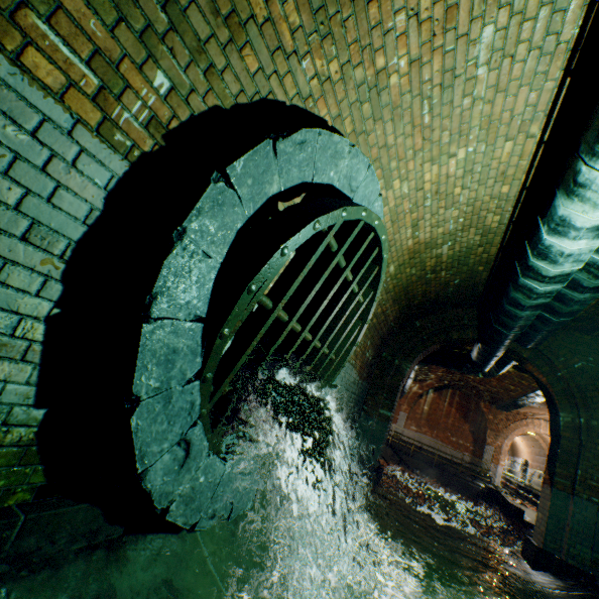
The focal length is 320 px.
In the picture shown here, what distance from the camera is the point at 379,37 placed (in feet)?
7.59

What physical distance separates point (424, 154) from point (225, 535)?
4.02 meters

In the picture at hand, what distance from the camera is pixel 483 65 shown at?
8.78 ft

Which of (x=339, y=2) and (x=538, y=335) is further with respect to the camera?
(x=538, y=335)

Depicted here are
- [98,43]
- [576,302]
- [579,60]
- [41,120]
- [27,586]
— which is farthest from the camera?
[576,302]

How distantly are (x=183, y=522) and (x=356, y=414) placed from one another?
5904mm

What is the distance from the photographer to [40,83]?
1224 millimetres

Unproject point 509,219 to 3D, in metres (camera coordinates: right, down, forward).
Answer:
(2.95, -1.12, 4.50)

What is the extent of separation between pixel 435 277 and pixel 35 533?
6211 millimetres

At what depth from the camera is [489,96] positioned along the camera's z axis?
2926 mm

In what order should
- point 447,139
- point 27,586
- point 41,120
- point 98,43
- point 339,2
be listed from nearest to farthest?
point 41,120, point 98,43, point 27,586, point 339,2, point 447,139

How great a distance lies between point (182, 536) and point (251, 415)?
1.05 metres

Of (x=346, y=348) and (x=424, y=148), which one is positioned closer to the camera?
(x=424, y=148)

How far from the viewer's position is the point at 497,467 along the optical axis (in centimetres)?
1826

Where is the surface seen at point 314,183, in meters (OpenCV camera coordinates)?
(0.11, -0.89, 2.46)

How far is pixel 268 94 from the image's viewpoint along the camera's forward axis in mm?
2127

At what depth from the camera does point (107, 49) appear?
53.9 inches

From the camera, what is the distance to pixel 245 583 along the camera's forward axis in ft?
7.80

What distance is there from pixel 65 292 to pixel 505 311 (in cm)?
568

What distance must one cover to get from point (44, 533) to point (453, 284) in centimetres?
680

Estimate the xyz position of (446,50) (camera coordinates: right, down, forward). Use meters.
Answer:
(1.16, -1.96, 2.54)

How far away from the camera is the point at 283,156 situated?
209 cm

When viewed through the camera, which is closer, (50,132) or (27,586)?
(50,132)
